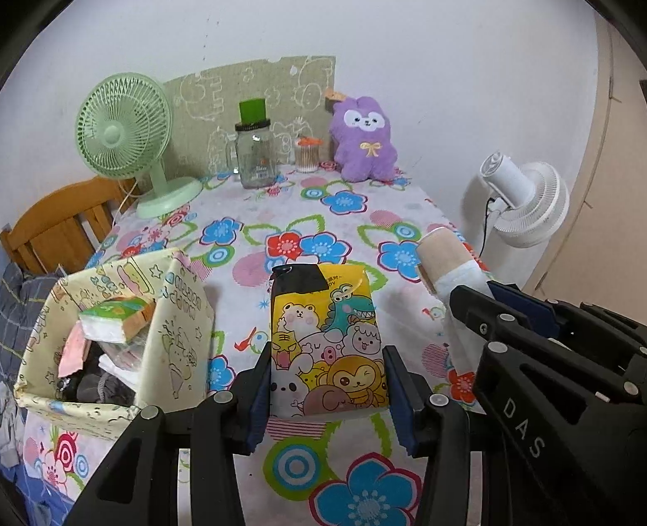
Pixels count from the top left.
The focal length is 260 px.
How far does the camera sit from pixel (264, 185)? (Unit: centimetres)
51.3 cm
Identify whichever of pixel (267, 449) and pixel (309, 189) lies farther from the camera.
pixel (309, 189)
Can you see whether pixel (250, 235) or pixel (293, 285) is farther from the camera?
pixel (250, 235)
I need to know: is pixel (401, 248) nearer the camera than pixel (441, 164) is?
yes
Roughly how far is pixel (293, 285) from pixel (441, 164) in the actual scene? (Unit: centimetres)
73.0 cm
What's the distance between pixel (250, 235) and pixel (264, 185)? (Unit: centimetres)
17.8 cm
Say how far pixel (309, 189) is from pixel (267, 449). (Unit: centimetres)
44.6 cm
